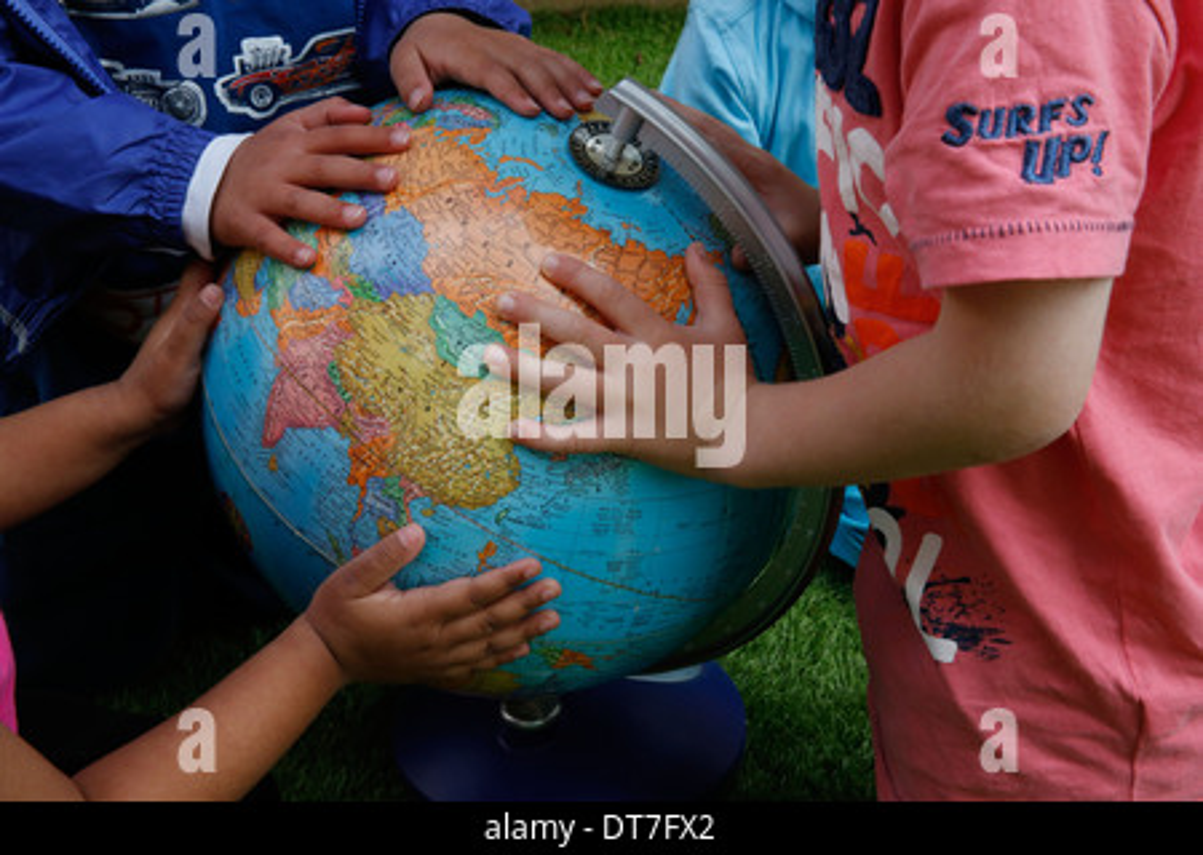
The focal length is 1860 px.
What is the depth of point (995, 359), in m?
0.705
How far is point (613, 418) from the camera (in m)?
0.824
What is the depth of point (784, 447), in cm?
79.5
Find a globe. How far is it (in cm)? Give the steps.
Location: (418, 396)
Edges: (311, 225), (707, 637)
Size in the image = √((707 − 311)² + (637 − 225)²) = 571 px
Actual size ≈ 26.2 cm
Distance = focal length × actual size ÷ size in the image = 1860 × 26.2 ÷ 571 = 85.3 cm
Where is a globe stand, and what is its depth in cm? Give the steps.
Location: (576, 741)
Edges: (394, 752), (744, 730)
Size in the image = √((744 − 394)² + (752 − 730)²) = 351 px
Actual size ≈ 20.6 cm
Distance = focal length × actual size ÷ size in the image = 1860 × 20.6 ÷ 351 = 109.2 cm
